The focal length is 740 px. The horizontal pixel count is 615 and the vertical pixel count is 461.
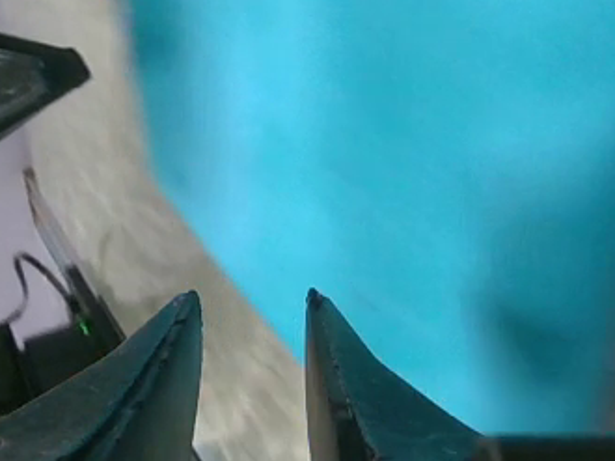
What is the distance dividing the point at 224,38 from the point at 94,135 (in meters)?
0.262

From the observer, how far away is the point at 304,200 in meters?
0.223

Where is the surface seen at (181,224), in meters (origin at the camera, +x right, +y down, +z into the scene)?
(-0.062, -0.003, 0.356)

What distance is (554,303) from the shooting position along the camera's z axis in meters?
0.145

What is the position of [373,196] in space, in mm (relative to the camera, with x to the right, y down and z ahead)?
(17, -9, 189)

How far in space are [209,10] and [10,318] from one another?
0.763 m

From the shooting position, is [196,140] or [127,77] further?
[127,77]

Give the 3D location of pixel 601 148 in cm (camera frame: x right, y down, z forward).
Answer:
(4.9, -1.4, 12.4)

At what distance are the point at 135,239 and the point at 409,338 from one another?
29.2cm

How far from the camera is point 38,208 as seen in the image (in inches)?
31.16

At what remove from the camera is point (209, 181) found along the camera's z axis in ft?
0.946

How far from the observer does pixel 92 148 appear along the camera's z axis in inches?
19.33

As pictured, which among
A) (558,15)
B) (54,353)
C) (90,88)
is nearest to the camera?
(558,15)

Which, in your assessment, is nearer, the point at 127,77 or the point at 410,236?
the point at 410,236

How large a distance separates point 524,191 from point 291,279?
0.118 meters

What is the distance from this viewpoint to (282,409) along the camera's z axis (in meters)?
0.306

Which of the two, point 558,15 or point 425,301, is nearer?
point 558,15

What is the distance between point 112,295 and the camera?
1.896ft

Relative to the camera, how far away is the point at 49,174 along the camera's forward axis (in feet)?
2.284

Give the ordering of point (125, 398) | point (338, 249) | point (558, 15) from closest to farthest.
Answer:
point (125, 398) → point (558, 15) → point (338, 249)

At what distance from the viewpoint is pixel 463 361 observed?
0.177 m

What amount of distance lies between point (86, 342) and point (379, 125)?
48.8 centimetres

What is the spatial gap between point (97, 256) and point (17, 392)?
12.2 cm
